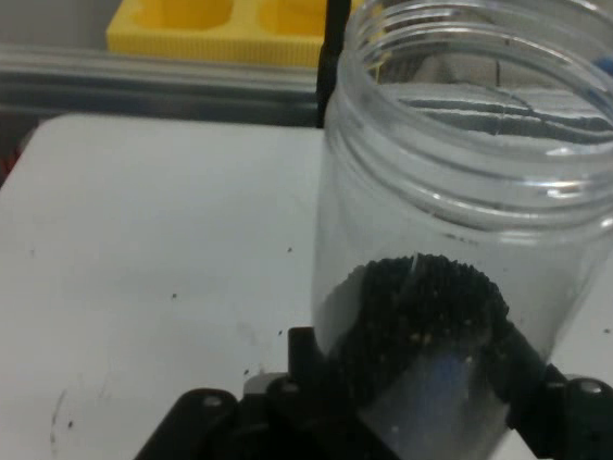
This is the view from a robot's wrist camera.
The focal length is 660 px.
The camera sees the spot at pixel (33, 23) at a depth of 99.1 centimeters.
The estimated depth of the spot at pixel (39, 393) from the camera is 37.4 centimeters.
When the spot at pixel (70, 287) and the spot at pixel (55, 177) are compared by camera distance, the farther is the spot at pixel (55, 177).
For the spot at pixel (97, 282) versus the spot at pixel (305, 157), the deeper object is the spot at pixel (305, 157).
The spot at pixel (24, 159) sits 53.8 centimeters from the camera.
